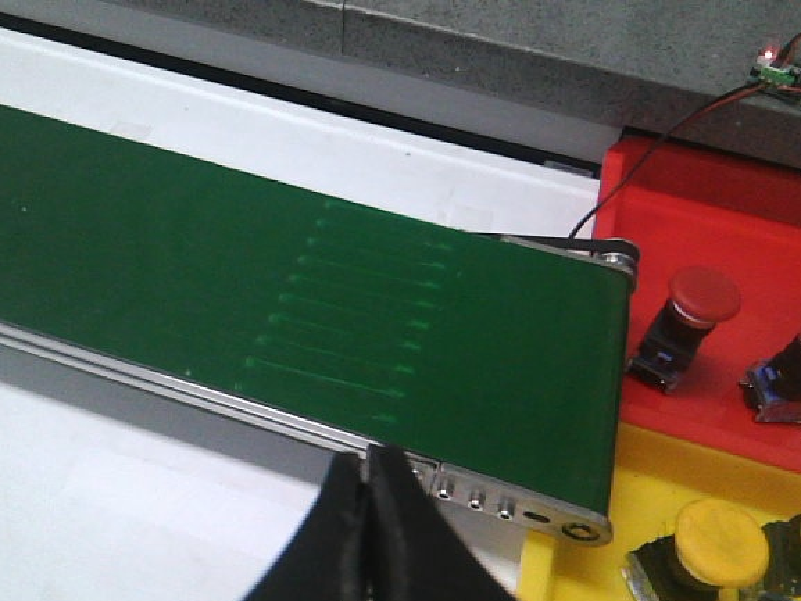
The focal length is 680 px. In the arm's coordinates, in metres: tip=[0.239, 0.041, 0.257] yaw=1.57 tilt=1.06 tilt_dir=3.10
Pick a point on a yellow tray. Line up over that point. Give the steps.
Yellow tray: pixel (575, 586)
Going straight down, the gripper lands: below the image
Error right in the image ≈ 0.119 m
Error up in the image ≈ 0.072 m
Image right, in the arm's axes = (cos(yaw), sin(yaw)) = (cos(1.57), sin(1.57)) = (0.001, 1.000)
Image up, in the arm's axes = (-sin(yaw), cos(yaw)) = (-1.000, 0.001)
Move = error right × image right + error up × image up = 0.119 × (0.001, 1.000) + 0.072 × (-1.000, 0.001) = (-0.072, 0.119) m
New position = tip + move = (0.239, 0.041) + (-0.072, 0.119) = (0.167, 0.160) m
Distance to move = √((-0.072)² + 0.119²) = 0.139 m
Already lined up (within 0.02 m)? 0.139 ≥ 0.02, so no
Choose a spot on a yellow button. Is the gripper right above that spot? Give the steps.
Yellow button: pixel (719, 540)
Going straight down, the gripper lands: below the image
Error right in the image ≈ 0.160 m
Error up in the image ≈ 0.067 m
Image right, in the arm's axes = (cos(yaw), sin(yaw)) = (cos(1.57), sin(1.57)) = (0.001, 1.000)
Image up, in the arm's axes = (-sin(yaw), cos(yaw)) = (-1.000, 0.001)
Move = error right × image right + error up × image up = 0.160 × (0.001, 1.000) + 0.067 × (-1.000, 0.001) = (-0.067, 0.160) m
New position = tip + move = (0.239, 0.041) + (-0.067, 0.160) = (0.172, 0.201) m
Distance to move = √((-0.067)² + 0.160²) = 0.173 m
Lined up (within 0.02 m)? 0.173 ≥ 0.02, so no
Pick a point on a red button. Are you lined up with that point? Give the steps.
Red button: pixel (704, 294)
Going straight down, the gripper lands: below the image
Error right in the image ≈ 0.193 m
Error up in the image ≈ 0.199 m
Image right, in the arm's axes = (cos(yaw), sin(yaw)) = (cos(1.57), sin(1.57)) = (0.001, 1.000)
Image up, in the arm's axes = (-sin(yaw), cos(yaw)) = (-1.000, 0.001)
Move = error right × image right + error up × image up = 0.193 × (0.001, 1.000) + 0.199 × (-1.000, 0.001) = (-0.199, 0.193) m
New position = tip + move = (0.239, 0.041) + (-0.199, 0.193) = (0.040, 0.234) m
Distance to move = √((-0.199)² + 0.193²) = 0.277 m
Lined up (within 0.02 m)? 0.277 ≥ 0.02, so no
